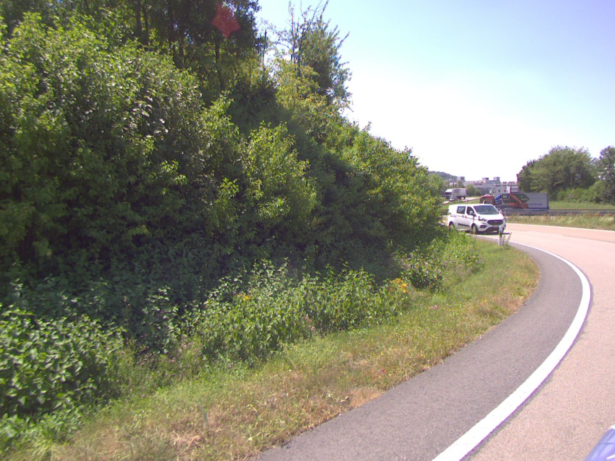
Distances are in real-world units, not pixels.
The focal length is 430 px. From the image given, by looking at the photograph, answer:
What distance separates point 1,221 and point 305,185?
5331 millimetres

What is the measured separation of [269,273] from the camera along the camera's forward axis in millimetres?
7145

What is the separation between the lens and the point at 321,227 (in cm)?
1026

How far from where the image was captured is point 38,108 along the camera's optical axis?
5.35 meters

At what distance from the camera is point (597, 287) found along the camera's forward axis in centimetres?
950

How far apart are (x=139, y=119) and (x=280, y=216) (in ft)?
10.3

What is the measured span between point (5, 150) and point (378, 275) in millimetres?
6876

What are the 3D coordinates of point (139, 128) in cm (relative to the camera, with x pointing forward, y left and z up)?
(671, 271, 157)

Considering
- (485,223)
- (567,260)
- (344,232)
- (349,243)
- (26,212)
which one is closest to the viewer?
(26,212)

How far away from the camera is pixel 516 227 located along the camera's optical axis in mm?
32777

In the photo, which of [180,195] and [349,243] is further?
[349,243]

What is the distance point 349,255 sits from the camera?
10.3 m

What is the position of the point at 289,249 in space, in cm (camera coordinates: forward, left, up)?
(892, 37, -38)

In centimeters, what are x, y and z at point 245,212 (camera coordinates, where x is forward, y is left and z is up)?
(839, 123, 34)

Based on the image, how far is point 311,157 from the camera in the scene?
11352mm

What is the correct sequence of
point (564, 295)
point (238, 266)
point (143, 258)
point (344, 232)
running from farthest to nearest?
point (344, 232) > point (564, 295) > point (238, 266) > point (143, 258)

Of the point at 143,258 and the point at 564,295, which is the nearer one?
the point at 143,258

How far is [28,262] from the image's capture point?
543 centimetres

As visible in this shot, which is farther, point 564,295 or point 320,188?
point 320,188

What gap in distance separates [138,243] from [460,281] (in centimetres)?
800

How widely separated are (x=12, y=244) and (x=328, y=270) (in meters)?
4.91

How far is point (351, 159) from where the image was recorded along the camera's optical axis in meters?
13.4

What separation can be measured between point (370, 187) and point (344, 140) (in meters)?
6.08
